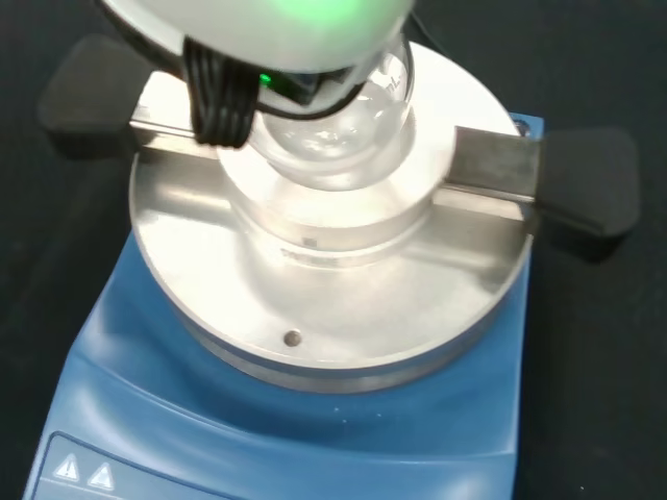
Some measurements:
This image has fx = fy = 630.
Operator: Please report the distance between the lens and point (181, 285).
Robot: 20.9 cm.
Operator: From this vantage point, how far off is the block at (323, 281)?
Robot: 21.3 cm.
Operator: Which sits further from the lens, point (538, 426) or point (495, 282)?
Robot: Point (538, 426).
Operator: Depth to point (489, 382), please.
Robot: 23.1 cm.
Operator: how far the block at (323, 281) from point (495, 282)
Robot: 5.8 cm.
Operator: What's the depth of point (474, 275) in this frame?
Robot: 21.6 cm.
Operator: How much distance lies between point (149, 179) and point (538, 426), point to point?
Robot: 19.3 cm.
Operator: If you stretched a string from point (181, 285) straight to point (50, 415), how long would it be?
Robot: 6.6 cm.
